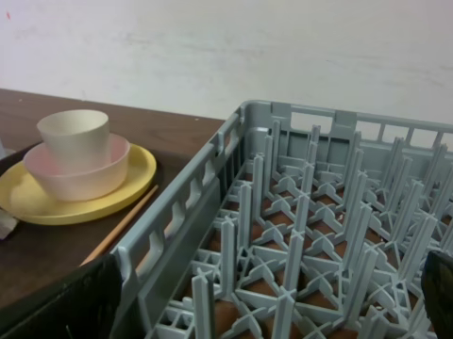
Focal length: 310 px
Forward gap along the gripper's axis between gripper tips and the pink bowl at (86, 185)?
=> Estimated 0.243 meters.
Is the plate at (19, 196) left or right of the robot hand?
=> Pretty sure it's left.
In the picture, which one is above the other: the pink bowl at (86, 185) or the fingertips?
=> In the picture, the pink bowl at (86, 185) is above the fingertips.
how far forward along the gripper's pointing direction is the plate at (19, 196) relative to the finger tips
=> I'd say 0.245 meters.
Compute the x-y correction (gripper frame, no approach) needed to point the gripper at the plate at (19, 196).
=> It's 0.298 meters left and 0.112 meters down.
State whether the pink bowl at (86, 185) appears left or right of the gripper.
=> Hmm, left.
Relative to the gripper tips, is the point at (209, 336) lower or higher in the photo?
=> In the photo, the point at (209, 336) appears lower than the gripper tips.
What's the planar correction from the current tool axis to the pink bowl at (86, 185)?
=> It's 0.211 meters left and 0.095 meters down.
